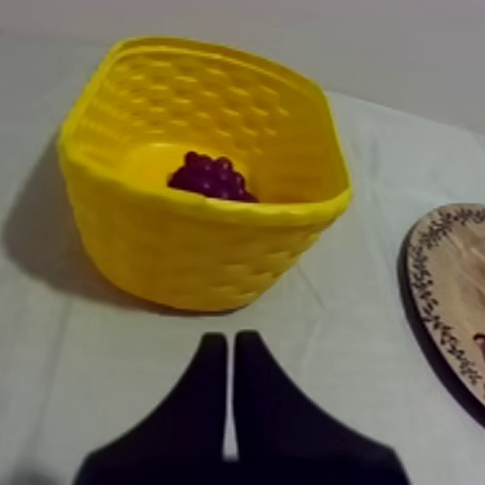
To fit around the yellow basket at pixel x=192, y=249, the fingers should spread 7.1 in.
